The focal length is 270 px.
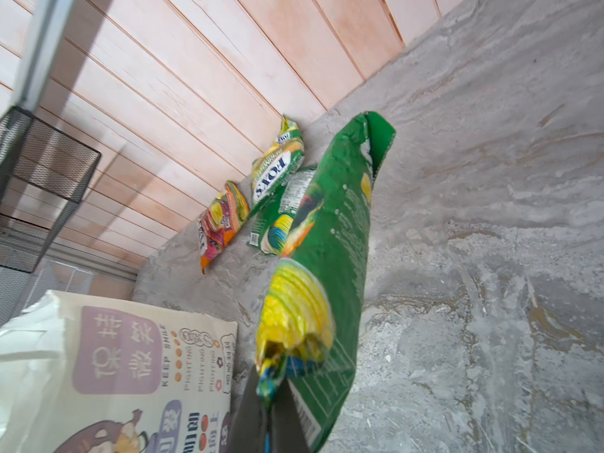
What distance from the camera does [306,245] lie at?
0.10 metres

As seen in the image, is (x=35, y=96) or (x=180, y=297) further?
(x=180, y=297)

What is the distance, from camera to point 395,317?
0.951ft

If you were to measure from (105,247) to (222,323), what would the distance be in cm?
57.1

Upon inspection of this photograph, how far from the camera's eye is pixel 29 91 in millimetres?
343

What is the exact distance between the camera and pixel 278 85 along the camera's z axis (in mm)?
442

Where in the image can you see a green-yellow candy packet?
(329,259)

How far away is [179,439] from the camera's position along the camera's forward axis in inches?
10.30

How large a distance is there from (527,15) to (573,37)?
6.0cm

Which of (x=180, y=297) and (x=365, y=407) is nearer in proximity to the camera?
(x=365, y=407)

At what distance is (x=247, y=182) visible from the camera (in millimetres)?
573

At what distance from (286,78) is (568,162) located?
350 mm

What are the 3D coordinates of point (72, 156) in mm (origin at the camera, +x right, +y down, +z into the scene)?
(-467, -134, 490)

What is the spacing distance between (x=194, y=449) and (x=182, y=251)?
451 millimetres

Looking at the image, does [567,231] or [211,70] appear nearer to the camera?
[567,231]

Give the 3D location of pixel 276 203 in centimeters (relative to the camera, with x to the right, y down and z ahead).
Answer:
(-4.4, -3.5, 43.1)

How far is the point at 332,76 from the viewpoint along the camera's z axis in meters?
0.44

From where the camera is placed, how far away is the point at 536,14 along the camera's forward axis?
320mm
